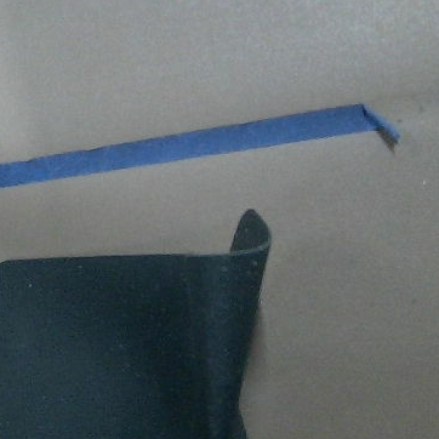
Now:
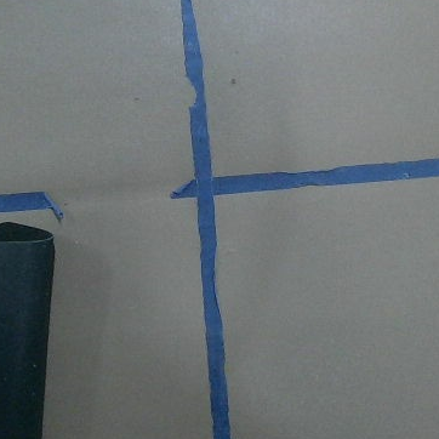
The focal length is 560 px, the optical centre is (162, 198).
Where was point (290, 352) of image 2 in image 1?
out of view
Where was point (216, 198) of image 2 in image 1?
out of view
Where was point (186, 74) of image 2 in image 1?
out of view
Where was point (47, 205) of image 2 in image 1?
[371, 125]
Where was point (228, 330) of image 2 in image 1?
out of view
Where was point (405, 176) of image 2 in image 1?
out of view
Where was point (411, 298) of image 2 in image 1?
out of view
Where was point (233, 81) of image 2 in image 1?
out of view
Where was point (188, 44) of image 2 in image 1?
out of view
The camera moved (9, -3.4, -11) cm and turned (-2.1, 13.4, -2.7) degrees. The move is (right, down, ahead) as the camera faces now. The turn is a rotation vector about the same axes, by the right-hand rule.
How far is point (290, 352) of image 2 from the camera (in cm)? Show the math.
Same point in image 1: out of view, so can't triangulate
Estimated depth ≈ 31.4 cm
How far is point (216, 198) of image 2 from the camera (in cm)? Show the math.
Same point in image 1: out of view, so can't triangulate
Estimated depth ≈ 31.4 cm
